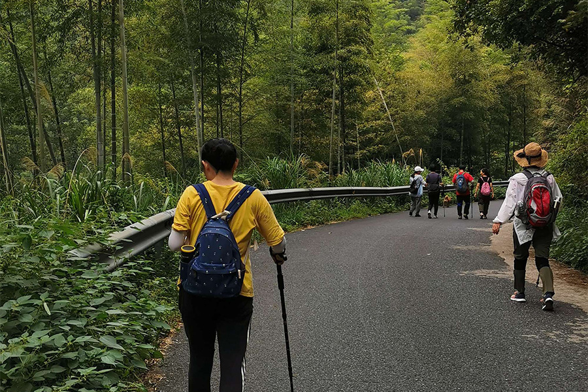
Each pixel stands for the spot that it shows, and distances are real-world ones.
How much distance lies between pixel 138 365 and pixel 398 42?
133ft

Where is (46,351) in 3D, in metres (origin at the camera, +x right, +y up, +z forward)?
(-1.40, -0.88, 3.01)

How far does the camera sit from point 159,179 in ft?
26.3

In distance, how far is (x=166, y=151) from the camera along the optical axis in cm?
2328

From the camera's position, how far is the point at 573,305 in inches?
223

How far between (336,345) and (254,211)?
1.94m

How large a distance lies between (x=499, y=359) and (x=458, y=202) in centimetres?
1317

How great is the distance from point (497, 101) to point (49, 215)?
2965 cm

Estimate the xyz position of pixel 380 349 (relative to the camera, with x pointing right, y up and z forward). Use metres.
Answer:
(0.69, -1.23, 4.25)

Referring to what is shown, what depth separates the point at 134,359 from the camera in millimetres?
3514

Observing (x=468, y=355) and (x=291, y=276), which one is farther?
(x=291, y=276)

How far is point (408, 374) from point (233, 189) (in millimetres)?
1948

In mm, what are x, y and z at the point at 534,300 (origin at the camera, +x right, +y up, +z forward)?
(2661, -1152, 5875)

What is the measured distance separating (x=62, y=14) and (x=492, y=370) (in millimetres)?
10782

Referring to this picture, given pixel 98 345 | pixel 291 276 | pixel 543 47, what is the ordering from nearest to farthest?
pixel 98 345 < pixel 291 276 < pixel 543 47

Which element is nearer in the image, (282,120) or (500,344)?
(500,344)

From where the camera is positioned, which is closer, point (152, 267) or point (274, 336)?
point (274, 336)

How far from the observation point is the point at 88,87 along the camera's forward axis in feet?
63.1

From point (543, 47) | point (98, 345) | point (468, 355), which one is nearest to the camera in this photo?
point (98, 345)

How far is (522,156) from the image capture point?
614cm

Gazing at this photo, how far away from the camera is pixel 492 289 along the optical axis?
20.7 ft

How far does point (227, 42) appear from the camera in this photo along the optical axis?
42.3ft

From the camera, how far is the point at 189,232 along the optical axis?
2869 mm
